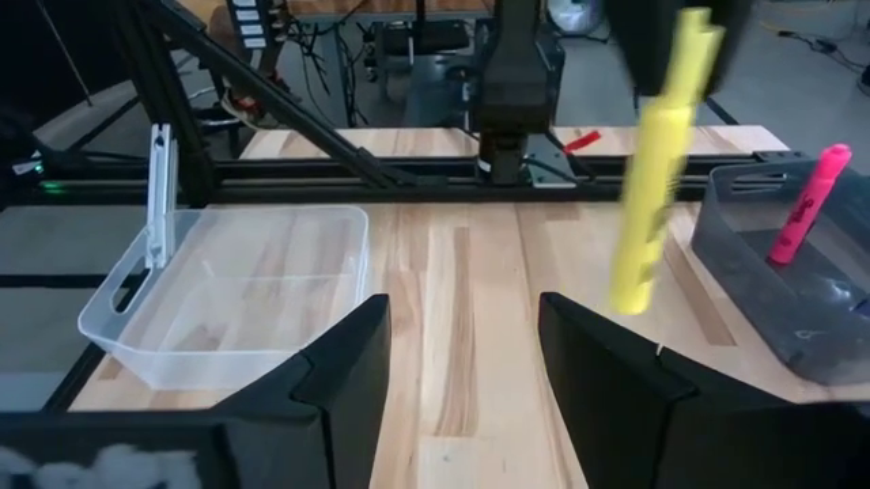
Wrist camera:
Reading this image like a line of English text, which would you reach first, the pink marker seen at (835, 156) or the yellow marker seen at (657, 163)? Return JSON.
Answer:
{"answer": "the yellow marker"}
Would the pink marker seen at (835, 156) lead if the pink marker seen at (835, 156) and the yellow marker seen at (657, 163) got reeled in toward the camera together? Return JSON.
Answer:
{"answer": "no"}
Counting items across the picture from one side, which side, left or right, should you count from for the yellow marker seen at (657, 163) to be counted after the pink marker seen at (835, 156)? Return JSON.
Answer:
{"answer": "right"}
